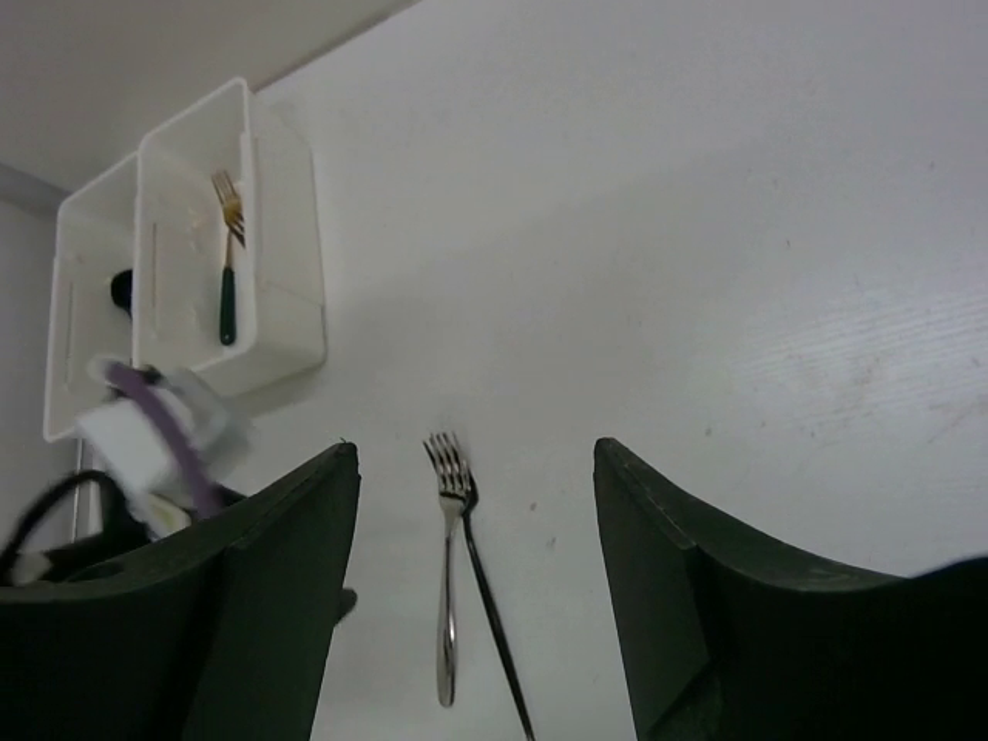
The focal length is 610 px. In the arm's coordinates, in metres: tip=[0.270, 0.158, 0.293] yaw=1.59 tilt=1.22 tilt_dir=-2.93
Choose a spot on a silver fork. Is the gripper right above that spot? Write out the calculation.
Silver fork: pixel (448, 459)
Going straight down, the gripper lands at: (696, 514)
Error right in the image ≈ -0.178 m
Error up in the image ≈ 0.049 m
Image right, in the arm's axes = (cos(yaw), sin(yaw)) = (cos(1.59), sin(1.59)) = (-0.019, 1.000)
Image up, in the arm's axes = (-sin(yaw), cos(yaw)) = (-1.000, -0.019)
Move = error right · image right + error up · image up = -0.178 · (-0.019, 1.000) + 0.049 · (-1.000, -0.019) = (-0.046, -0.179) m
New position = tip + move = (0.270, 0.158) + (-0.046, -0.179) = (0.224, -0.021) m
Distance to move = √((-0.046)² + (-0.179)²) = 0.185 m
Lined up (within 0.02 m)? 0.185 ≥ 0.02, so no
